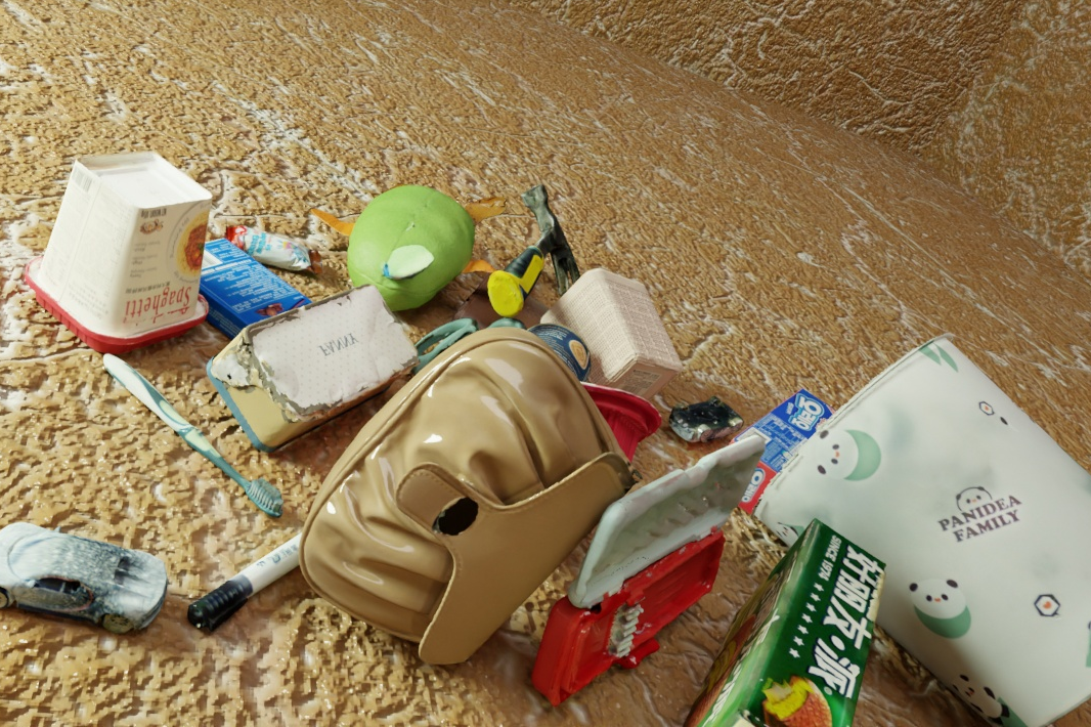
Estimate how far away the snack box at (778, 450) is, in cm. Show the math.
Opposite edges: (824, 402), (739, 506)
Physical span across the line of sight ≈ 13.5 cm
Span in pixels = sqrt((824 - 739)^2 + (506 - 402)^2) = 134 px
Focal length ≈ 940 px
Depth = focal length * physical span / span in pixels = 940 * 13.5 / 134 = 94.7 cm
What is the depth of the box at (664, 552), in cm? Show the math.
Opposite edges: (759, 434), (552, 703)
Physical span across the line of sight ≈ 22.8 cm
Span in pixels = sqrt((759 - 552)^2 + (703 - 434)^2) = 339 px
Depth = focal length * physical span / span in pixels = 940 * 22.8 / 339 = 63.2 cm
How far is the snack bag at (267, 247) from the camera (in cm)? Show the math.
Opposite edges: (226, 237), (320, 263)
Physical span across the line of sight ≈ 9.5 cm
Span in pixels = sqrt((320 - 226)^2 + (263 - 237)^2) = 98 px
Depth = focal length * physical span / span in pixels = 940 * 9.5 / 98 = 91.1 cm
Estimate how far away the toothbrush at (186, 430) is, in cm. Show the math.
Opposite edges: (106, 354), (281, 511)
Physical span across the line of sight ≈ 16.7 cm
Span in pixels = sqrt((281 - 106)^2 + (511 - 354)^2) = 235 px
Depth = focal length * physical span / span in pixels = 940 * 16.7 / 235 = 66.8 cm
